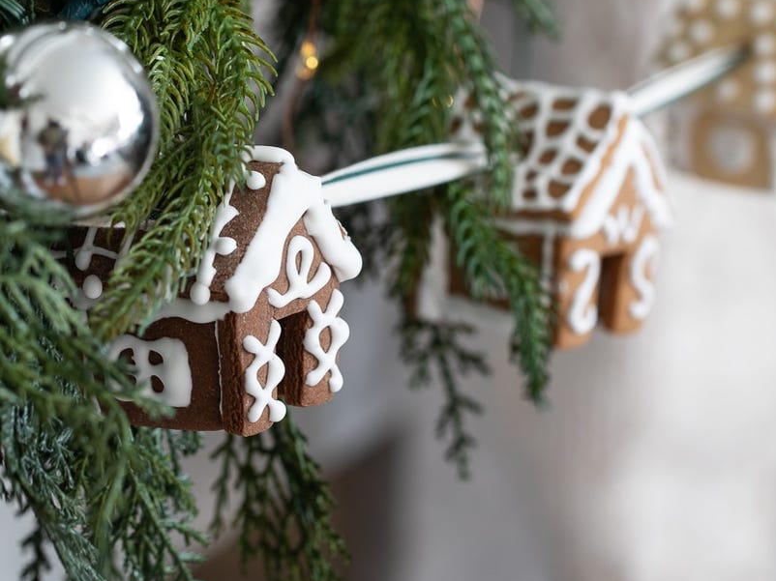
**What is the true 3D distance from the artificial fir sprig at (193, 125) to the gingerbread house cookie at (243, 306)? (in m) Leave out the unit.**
0.051

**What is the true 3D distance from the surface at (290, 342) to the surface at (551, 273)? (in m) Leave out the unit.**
0.120

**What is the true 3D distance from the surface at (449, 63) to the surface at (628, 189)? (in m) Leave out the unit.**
0.069

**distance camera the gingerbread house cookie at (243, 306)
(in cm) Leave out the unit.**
49.1

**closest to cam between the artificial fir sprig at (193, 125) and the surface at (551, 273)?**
artificial fir sprig at (193, 125)

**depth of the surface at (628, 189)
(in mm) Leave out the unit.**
621

